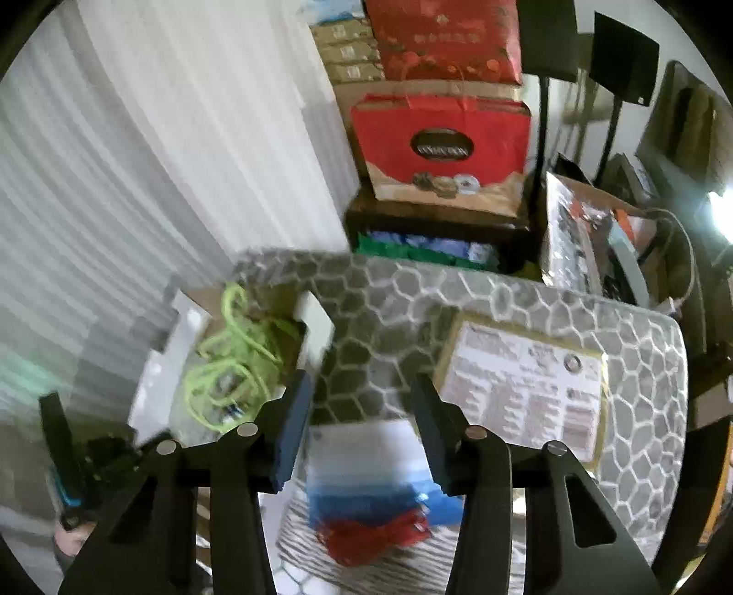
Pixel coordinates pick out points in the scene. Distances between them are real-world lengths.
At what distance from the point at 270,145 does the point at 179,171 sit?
0.159 metres

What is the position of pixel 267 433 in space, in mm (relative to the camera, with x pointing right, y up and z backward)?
(-28, -39, -76)

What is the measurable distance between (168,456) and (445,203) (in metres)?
0.619

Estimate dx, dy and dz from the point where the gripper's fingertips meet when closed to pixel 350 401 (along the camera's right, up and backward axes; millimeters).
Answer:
(-9, -49, -108)

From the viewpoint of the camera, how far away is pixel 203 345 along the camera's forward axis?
0.296 m

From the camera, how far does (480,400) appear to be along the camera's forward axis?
0.160 metres

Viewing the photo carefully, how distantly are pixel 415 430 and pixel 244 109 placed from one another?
441 mm

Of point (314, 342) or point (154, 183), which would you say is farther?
point (154, 183)

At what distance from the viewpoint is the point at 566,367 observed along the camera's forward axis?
0.155 meters

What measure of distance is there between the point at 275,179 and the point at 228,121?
13.1cm

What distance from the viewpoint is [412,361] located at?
24.2cm

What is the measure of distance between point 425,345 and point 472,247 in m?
0.522

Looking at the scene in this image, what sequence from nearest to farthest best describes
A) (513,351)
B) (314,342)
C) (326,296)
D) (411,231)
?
(513,351) < (314,342) < (326,296) < (411,231)

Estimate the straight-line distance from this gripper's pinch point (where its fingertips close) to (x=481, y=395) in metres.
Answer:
0.087

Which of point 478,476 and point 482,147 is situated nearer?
point 478,476

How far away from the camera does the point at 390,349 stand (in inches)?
9.94

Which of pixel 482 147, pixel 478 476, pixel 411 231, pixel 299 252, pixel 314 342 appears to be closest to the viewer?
pixel 478 476

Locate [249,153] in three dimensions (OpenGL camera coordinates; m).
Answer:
(-0.160, 0.221, -0.349)

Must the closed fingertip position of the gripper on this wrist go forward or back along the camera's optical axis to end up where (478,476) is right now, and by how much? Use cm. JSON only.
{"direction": "back", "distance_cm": 7.3}

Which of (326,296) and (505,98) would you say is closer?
(326,296)

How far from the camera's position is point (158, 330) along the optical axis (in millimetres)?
452

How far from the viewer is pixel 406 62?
0.387m

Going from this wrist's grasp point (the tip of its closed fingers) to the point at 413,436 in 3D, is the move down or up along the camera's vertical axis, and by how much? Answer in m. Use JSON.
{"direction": "down", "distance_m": 0.070}

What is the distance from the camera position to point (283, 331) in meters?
0.278

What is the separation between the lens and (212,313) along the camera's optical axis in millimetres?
312

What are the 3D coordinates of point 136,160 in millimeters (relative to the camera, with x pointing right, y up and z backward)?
(-278, 180, -237)

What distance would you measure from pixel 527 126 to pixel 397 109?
0.746ft
